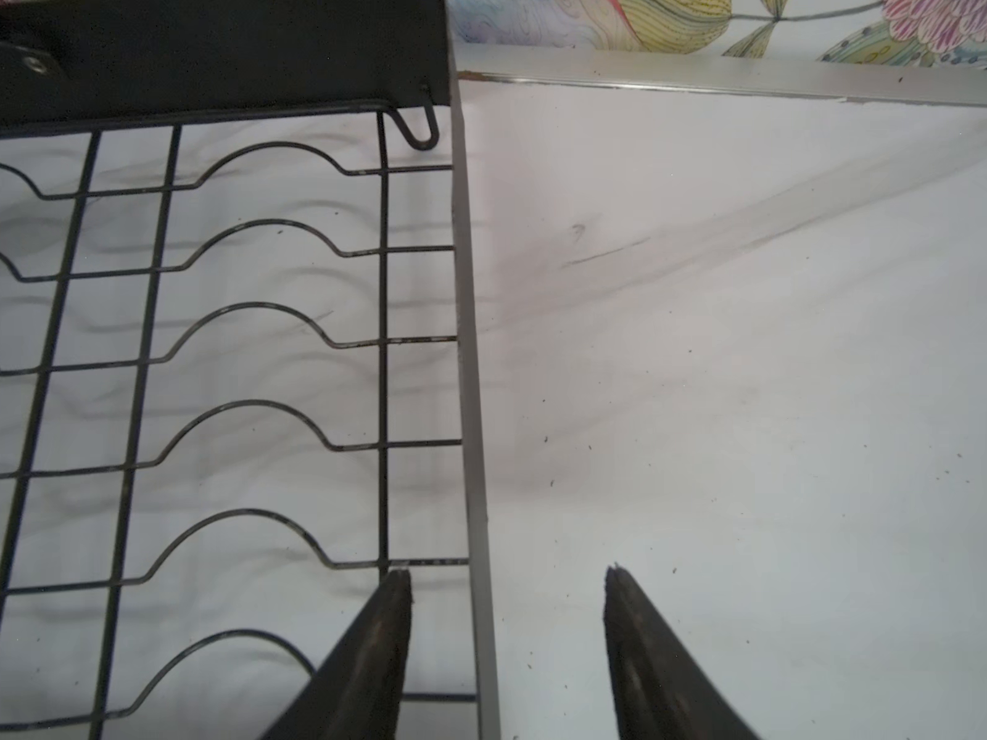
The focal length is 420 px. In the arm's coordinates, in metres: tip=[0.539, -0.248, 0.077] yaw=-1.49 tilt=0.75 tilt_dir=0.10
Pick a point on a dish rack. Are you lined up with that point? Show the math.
Dish rack: at (31, 55)
Going straight down, the gripper lands at: (507, 558)
Offset right in the image ≈ -0.169 m
Offset up in the image ≈ 0.162 m
Image right, in the arm's axes = (cos(yaw), sin(yaw)) = (cos(-1.49), sin(-1.49)) = (0.081, -0.997)
Image up, in the arm's axes = (-sin(yaw), cos(yaw)) = (0.997, 0.081)
Move = offset right · image right + offset up · image up = -0.169 · (0.081, -0.997) + 0.162 · (0.997, 0.081) = (0.148, 0.182) m
Goal = tip + move = (0.539, -0.248) + (0.148, 0.182) = (0.687, -0.066) m
Length of the move = √(0.148² + 0.182²) = 0.235 m
Lined up (within 0.02 m)? 0.235 ≥ 0.02, so no
